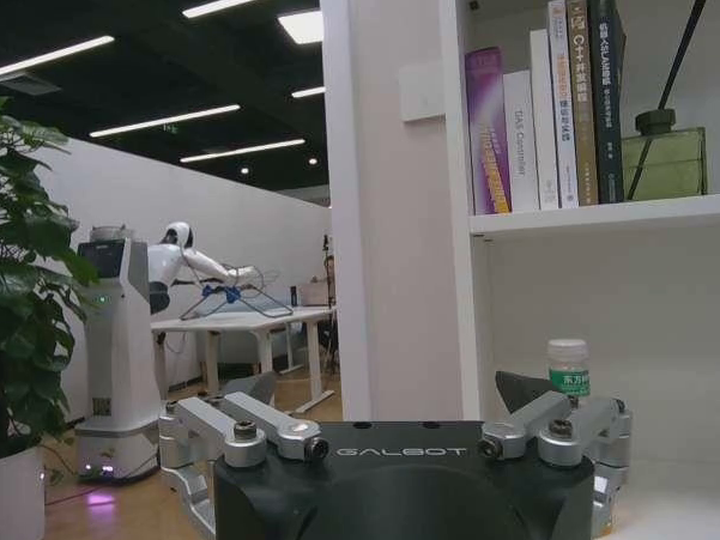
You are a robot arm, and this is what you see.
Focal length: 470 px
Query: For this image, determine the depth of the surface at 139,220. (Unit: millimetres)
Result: 4071 millimetres
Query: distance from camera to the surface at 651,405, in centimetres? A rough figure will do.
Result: 66 centimetres
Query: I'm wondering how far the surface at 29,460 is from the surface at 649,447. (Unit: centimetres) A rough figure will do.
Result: 211 centimetres
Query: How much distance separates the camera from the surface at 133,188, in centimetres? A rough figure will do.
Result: 406 centimetres
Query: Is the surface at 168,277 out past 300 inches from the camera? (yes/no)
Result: No
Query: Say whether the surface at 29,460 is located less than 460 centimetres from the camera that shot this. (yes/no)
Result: Yes
